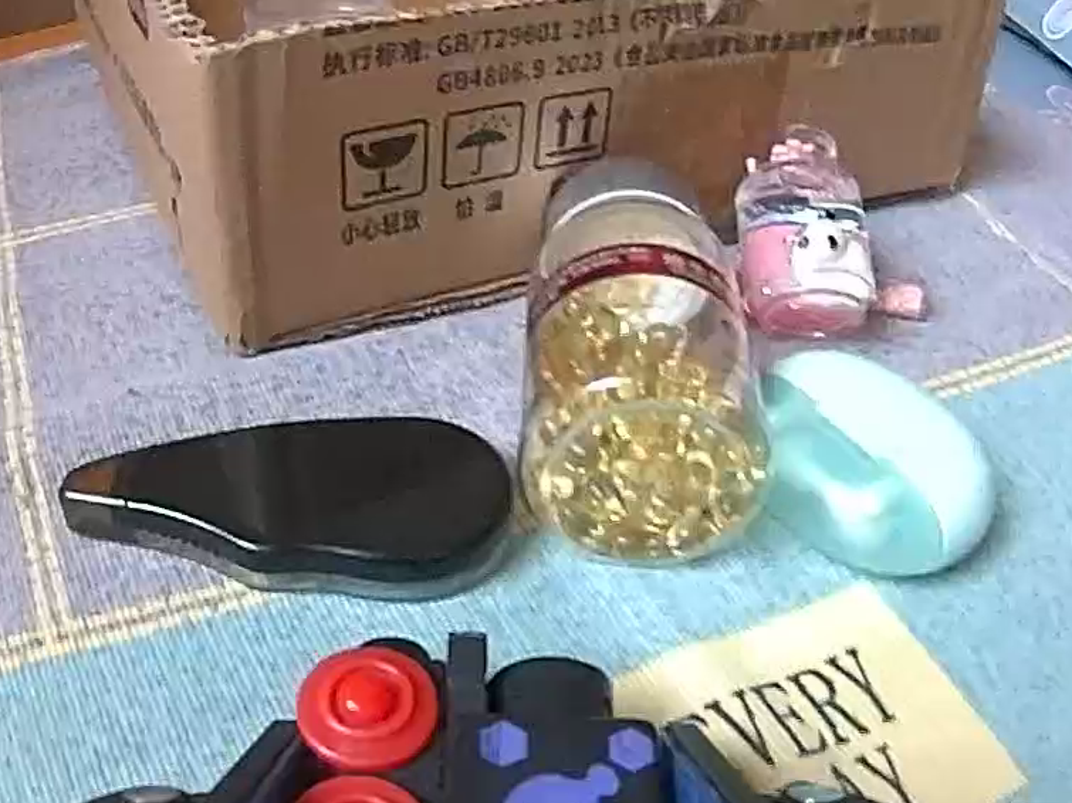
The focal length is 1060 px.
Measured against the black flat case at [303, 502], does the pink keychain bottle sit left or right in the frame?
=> right
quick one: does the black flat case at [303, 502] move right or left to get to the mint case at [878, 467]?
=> right
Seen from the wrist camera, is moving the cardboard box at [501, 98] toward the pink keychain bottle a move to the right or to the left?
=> right
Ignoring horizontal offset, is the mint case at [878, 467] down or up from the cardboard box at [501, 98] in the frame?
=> down
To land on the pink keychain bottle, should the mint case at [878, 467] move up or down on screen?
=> up
